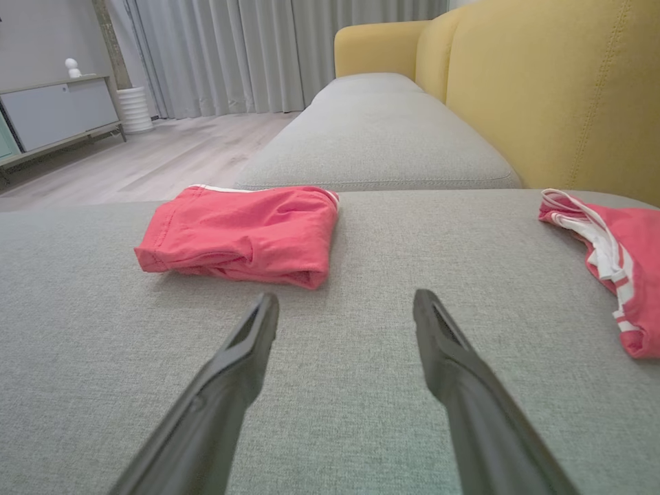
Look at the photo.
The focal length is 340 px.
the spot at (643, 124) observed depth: 19 inches.
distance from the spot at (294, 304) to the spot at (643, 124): 23 inches.
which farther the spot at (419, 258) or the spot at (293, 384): The spot at (419, 258).
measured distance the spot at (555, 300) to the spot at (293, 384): 8 inches.
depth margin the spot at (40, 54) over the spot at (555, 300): 88 inches.
